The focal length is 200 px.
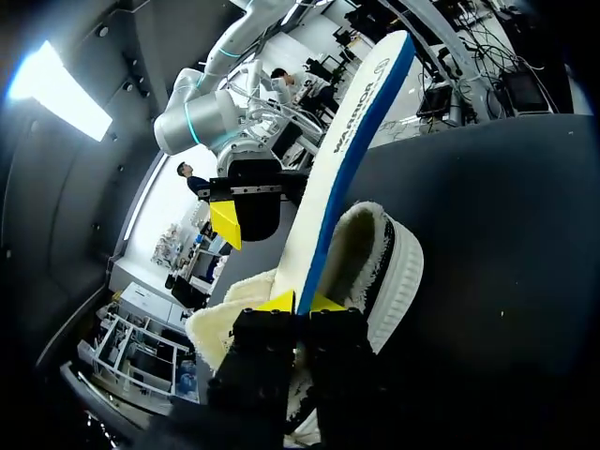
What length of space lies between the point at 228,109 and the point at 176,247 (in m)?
4.495

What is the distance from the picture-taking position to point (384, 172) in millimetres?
218

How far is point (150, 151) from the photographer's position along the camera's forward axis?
3.262 metres

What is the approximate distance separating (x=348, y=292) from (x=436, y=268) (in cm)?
7.0

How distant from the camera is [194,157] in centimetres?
388.2

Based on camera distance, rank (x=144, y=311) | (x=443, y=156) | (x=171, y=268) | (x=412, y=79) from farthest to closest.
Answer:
(x=171, y=268), (x=144, y=311), (x=412, y=79), (x=443, y=156)

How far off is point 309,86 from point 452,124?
1834 mm

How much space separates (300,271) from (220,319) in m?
0.070

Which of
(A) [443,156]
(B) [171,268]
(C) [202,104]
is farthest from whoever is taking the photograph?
(B) [171,268]

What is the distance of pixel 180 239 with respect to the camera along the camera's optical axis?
384.2 centimetres

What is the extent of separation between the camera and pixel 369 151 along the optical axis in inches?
10.52

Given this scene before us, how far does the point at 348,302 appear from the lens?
0.390 feet

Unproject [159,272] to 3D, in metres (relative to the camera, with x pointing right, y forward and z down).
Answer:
(-3.266, 3.596, 1.185)

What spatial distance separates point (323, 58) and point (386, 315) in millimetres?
6466

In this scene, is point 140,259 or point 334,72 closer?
point 140,259

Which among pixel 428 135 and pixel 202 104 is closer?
pixel 428 135

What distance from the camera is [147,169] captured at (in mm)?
3375

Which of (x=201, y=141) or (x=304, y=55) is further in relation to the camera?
(x=304, y=55)

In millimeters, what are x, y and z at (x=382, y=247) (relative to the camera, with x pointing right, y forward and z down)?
(51, 117, 17)

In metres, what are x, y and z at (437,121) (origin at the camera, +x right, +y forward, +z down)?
(0.650, 0.699, -0.478)

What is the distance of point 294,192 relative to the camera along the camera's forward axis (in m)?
0.227

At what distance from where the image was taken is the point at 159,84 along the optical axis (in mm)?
2234

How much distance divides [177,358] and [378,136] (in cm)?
417.4
